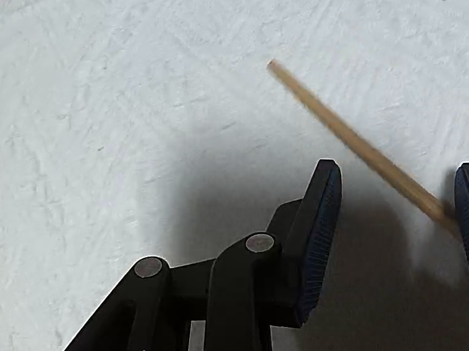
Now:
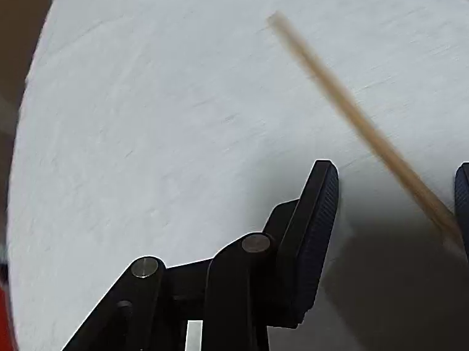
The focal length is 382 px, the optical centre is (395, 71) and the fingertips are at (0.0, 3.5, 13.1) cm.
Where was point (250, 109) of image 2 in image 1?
[248, 112]
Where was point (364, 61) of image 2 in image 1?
[387, 77]
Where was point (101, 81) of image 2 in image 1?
[71, 52]
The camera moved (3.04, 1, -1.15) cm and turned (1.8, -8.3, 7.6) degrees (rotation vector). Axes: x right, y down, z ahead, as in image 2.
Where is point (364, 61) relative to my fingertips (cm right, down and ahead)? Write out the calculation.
Match in image 1: (387, 77)
Lens distortion: small
Corrected for the turn = (387, 77) rotated by (-1.8, 8.3, -7.6) degrees = (444, 86)
Disparity in x = 444 − 364 = 80 px
Pixels from centre = 444 − 395 = 49 px
Depth = (focal length × move right − pixels from centre × move ahead) / disparity = (382 × 3.04 − 49 × (-1.15)) / 80 = (1161.28 − (-56.35)) / 80 = 1217.63 / 80 = 15.2 cm
Right of the camera = (x − centre x) × depth / focal length = (364 − 395) × 15.2 / 382 = -1.2 cm
Down from the camera = (y − centre y) × depth / focal length = (61 − 71) × 15.2 / 382 = -0.4 cm
From the fingertips = (right, down, depth) − fingertips = (-1.2, -0.4, 15.2) − (0.0, 3.5, 13.1) = (-1.2, -3.9, 2.1) cm
Between the fingers? no
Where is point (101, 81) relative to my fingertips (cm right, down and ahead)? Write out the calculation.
Match in image 1: (71, 52)
Lens distortion: too large to triangulate
Estimated depth ≈ 17.6 cm
Right of the camera ≈ -17.3 cm
Down from the camera ≈ 0.6 cm
From the fingertips = (right, down, depth) − fingertips = (-17.3, 0.6, 17.6) − (0.0, 3.5, 13.1) = (-17.3, -2.9, 4.5) cm
Between the fingers? no
